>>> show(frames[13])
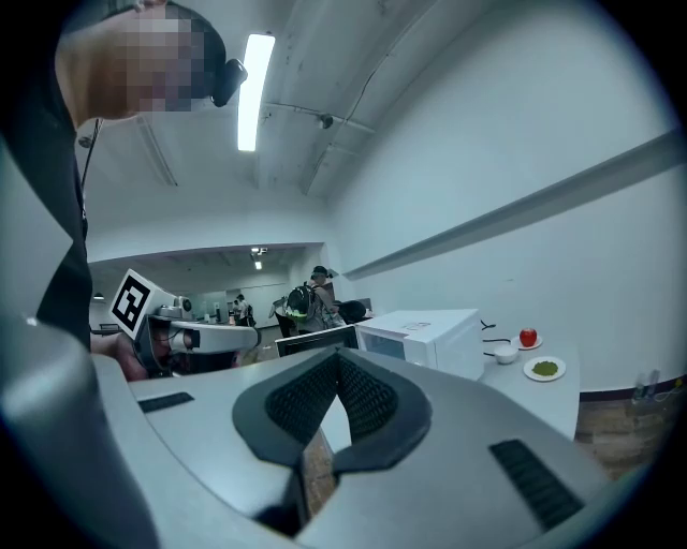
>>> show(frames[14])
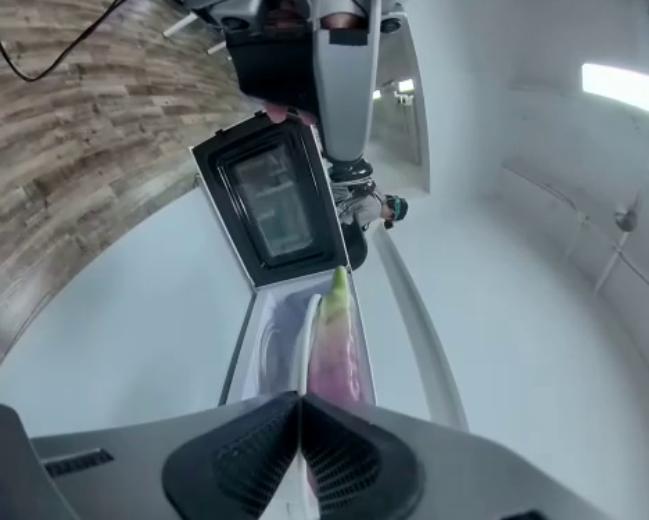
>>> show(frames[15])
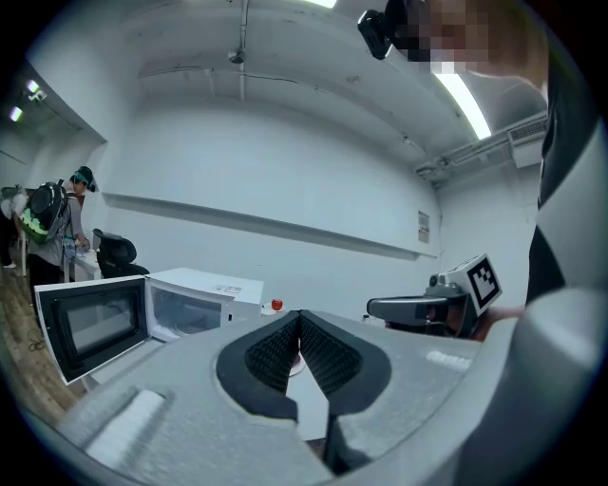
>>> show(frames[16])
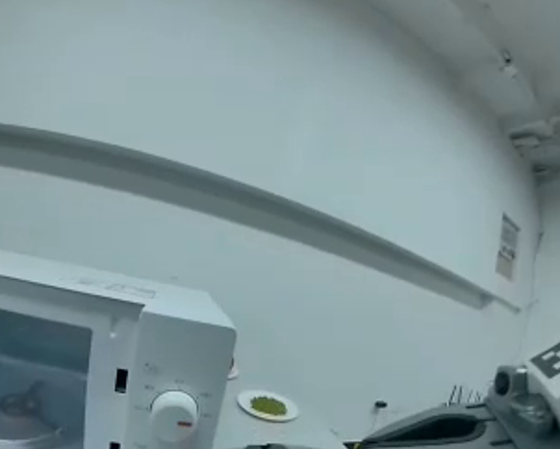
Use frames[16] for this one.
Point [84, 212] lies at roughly 116 centimetres from the camera.
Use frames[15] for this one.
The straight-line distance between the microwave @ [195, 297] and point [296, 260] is 129 centimetres.
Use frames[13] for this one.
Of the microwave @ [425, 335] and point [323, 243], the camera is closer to the microwave @ [425, 335].
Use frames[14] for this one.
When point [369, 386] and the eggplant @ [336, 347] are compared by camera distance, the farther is point [369, 386].
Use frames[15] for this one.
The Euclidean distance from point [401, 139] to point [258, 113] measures 205 centimetres.
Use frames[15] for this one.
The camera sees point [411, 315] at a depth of 14 centimetres.
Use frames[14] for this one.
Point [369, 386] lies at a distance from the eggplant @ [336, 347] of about 17 centimetres.
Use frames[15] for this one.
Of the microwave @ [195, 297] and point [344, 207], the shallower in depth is the microwave @ [195, 297].
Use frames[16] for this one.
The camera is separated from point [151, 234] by 127 centimetres.
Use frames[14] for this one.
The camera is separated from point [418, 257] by 194 centimetres.
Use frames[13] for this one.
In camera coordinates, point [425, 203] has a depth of 132 centimetres.
